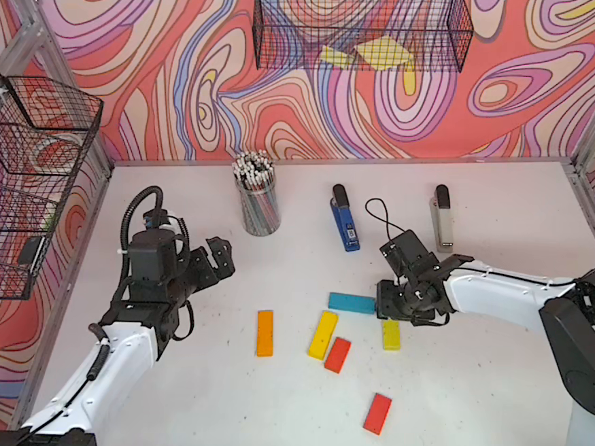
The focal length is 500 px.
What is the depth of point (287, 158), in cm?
127.0
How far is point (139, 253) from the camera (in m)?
0.66
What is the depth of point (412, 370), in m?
0.90
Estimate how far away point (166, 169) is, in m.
1.26
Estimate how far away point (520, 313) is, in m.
0.58
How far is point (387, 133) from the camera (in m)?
1.21
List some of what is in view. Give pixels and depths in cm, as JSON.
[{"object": "beige stapler", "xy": [443, 217], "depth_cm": 107.8}, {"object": "red wooden block", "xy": [374, 421], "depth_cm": 83.8}, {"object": "blue stapler", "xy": [341, 202], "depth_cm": 109.1}, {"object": "metal mesh pencil cup", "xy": [255, 172], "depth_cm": 95.6}, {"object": "yellow sticky notes", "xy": [385, 54], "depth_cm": 92.9}]
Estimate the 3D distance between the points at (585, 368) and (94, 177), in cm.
113.2
